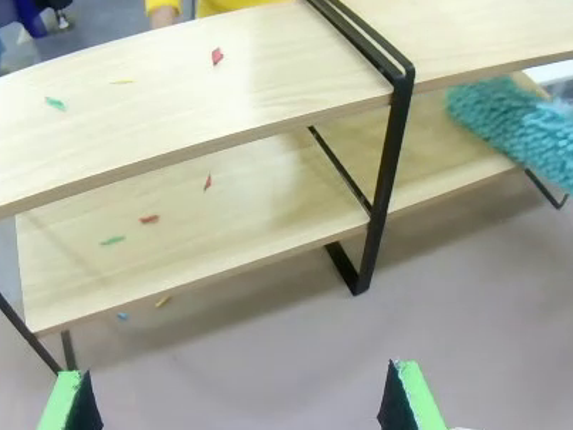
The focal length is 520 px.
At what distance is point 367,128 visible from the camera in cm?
69.0

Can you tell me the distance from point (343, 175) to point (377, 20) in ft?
0.640

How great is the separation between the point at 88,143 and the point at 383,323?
45.3cm

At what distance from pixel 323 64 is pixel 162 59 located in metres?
0.155

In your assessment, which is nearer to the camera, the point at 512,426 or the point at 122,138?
the point at 122,138

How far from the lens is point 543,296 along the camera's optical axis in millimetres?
707

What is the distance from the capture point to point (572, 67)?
111.3 cm

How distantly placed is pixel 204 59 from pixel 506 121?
0.400 m

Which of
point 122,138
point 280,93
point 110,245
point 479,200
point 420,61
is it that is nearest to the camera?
point 122,138

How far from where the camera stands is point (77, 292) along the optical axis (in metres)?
0.521

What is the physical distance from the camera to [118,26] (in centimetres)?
279.7

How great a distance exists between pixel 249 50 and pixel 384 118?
27.6cm

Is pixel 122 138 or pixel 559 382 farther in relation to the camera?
pixel 559 382

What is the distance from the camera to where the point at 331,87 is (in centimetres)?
45.1

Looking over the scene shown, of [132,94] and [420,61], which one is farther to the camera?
[420,61]

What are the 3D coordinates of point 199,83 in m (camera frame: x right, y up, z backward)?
(-0.077, 0.120, -0.455)

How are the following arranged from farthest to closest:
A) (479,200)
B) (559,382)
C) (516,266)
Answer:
(479,200) → (516,266) → (559,382)

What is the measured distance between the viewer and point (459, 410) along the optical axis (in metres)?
0.603

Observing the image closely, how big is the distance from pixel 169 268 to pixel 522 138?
1.515 ft

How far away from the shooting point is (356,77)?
0.462 metres

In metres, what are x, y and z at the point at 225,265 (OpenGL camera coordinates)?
(-0.065, -0.054, -0.547)

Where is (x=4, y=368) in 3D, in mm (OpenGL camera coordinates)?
(-385, -210, -616)

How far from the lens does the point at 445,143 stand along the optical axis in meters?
0.669
